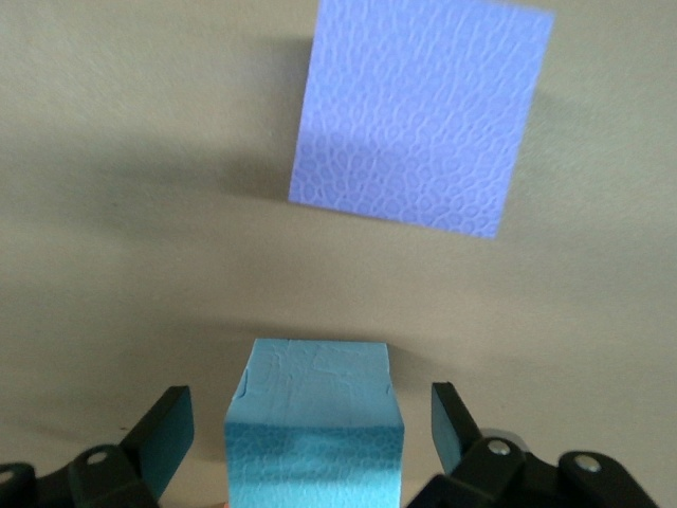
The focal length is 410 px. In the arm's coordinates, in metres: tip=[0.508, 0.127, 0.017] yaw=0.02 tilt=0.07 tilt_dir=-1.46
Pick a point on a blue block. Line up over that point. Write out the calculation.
Blue block: pixel (314, 433)
Spot straight below the gripper: (314, 404)
Offset right in the image: about 0.002 m
Offset up in the image: about 0.010 m, after correcting for the viewing angle (in raw pixels, the point is below the landing spot)
Image right, in the arm's axes = (cos(yaw), sin(yaw)) = (cos(0.02), sin(0.02)) = (1.000, 0.020)
Image up, in the arm's axes = (-sin(yaw), cos(yaw)) = (-0.020, 1.000)
Move = offset right * image right + offset up * image up = 0.002 * (1.000, 0.020) + 0.010 * (-0.020, 1.000) = (0.002, 0.010) m
Goal = tip + move = (0.508, 0.127) + (0.002, 0.010) = (0.510, 0.137) m
Distance to move = sqrt(0.002^2 + 0.010^2) = 0.010 m
Already lined up (within 0.02 m)? 0.010 < 0.02, so yes
